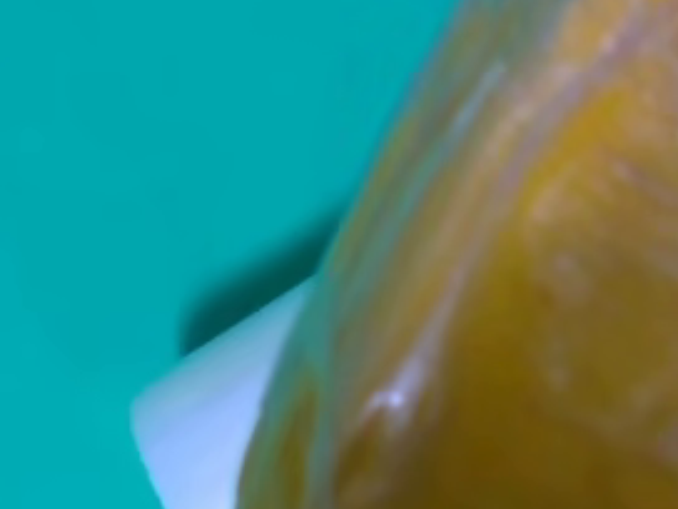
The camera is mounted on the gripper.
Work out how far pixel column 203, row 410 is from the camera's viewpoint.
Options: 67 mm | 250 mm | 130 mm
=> 250 mm
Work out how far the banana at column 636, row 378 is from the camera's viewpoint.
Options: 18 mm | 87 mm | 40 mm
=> 87 mm
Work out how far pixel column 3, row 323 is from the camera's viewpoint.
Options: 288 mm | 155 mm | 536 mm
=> 288 mm
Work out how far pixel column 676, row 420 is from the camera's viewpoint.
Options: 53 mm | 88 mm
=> 88 mm
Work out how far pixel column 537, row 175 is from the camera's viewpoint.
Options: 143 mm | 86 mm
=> 86 mm
